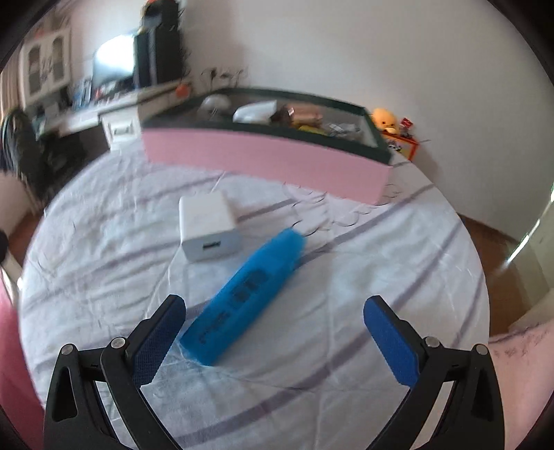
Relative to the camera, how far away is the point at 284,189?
0.20 meters

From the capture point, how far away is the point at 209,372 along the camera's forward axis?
9.1 cm

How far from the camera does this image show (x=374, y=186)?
0.18 m

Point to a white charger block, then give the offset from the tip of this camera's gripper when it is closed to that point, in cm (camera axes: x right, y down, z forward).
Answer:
[208, 225], offset (-4.3, -4.4, 0.6)

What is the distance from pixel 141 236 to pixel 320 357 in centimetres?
15.3

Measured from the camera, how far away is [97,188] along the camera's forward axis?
18.8cm

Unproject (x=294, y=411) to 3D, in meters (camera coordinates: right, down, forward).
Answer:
(0.010, 0.086, 0.079)

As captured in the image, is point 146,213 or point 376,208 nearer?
point 146,213

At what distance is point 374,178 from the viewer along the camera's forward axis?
17.9cm

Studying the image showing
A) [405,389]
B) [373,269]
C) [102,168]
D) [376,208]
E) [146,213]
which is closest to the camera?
[405,389]

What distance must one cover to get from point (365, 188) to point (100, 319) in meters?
0.24

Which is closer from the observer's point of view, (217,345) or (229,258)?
(217,345)

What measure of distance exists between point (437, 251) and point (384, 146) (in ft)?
0.38

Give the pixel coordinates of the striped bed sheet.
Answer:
(312, 346)

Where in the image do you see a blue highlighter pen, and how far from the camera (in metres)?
(244, 298), 0.110 metres

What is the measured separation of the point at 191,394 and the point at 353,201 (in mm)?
205

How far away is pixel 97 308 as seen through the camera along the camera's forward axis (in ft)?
0.33

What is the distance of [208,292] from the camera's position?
0.12 m

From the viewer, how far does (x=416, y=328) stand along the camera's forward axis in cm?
10.9

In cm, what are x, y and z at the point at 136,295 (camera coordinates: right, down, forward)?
(-8.9, 3.8, 11.5)
